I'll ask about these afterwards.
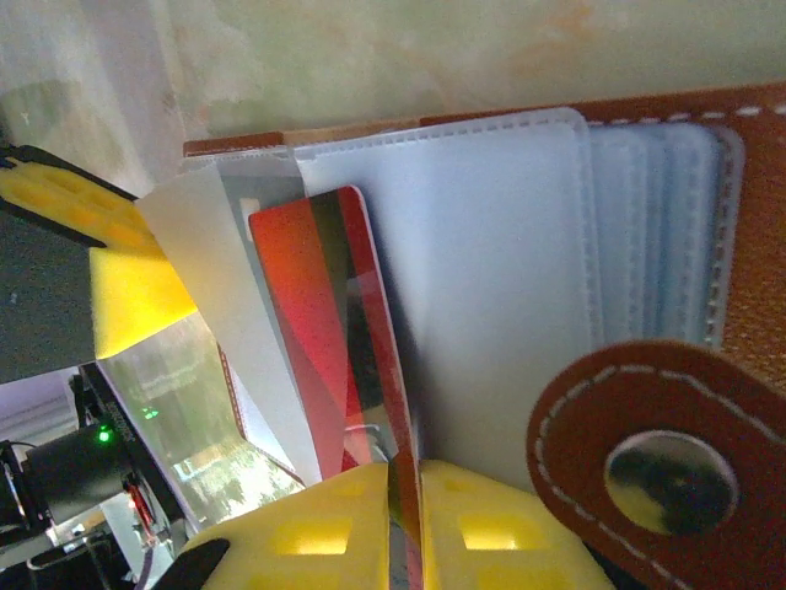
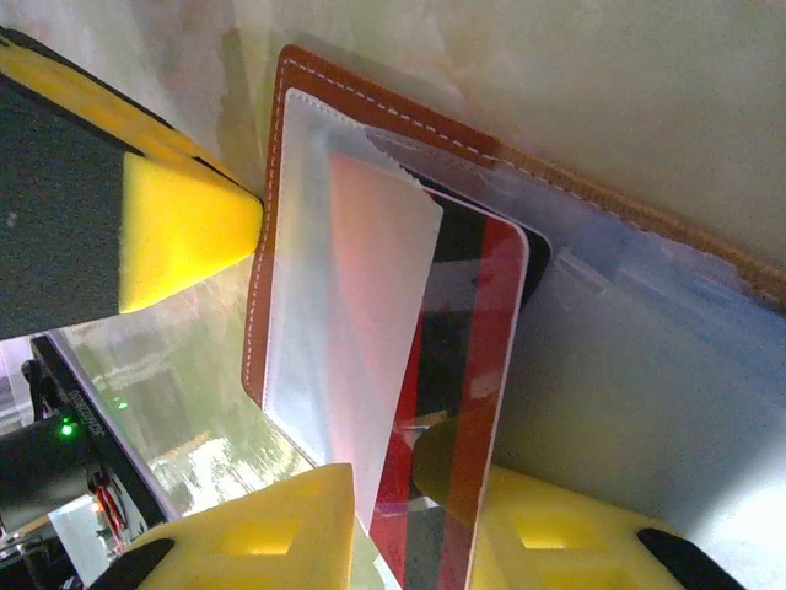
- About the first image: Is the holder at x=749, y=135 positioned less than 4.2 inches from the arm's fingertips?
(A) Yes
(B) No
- A
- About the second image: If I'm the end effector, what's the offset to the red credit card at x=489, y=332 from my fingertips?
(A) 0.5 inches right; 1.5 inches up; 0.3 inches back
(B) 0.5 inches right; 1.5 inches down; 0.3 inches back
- A
